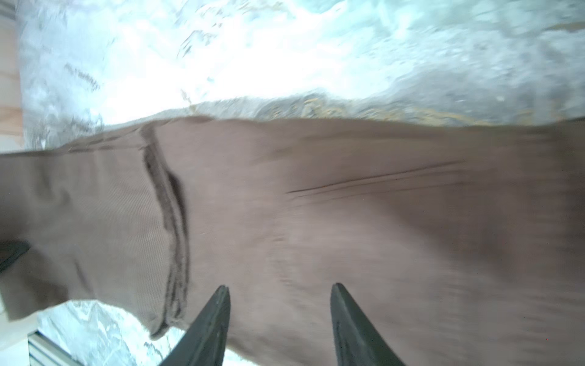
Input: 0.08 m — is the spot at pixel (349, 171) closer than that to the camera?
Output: No.
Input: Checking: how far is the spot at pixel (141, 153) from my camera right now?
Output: Roughly 247 mm from the viewpoint.
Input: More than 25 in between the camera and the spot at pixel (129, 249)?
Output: No.
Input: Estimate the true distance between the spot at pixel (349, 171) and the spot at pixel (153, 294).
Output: Just about 270 mm.
